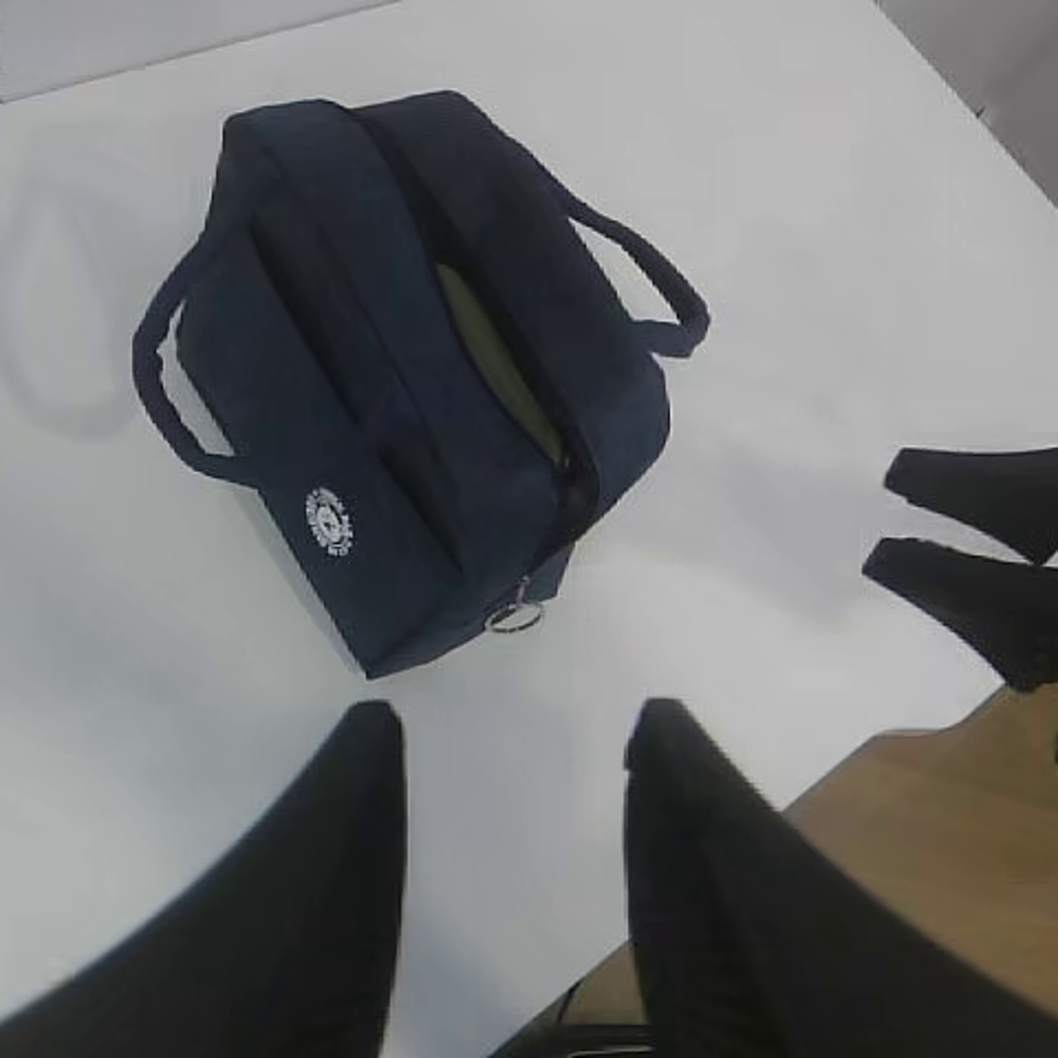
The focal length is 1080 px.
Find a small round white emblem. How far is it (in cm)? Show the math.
Position in the image: (331, 521)
Edge pixels: (313, 490), (344, 553)
Size in the image = √((344 - 313)² + (553 - 490)²) = 70 px
Actual size ≈ 3.3 cm
Distance = focal length × actual size / size in the image = 1080 × 3.3 / 70 = 50.9 cm
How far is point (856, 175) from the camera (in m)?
0.844
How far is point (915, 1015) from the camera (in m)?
0.065
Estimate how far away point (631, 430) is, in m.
0.482
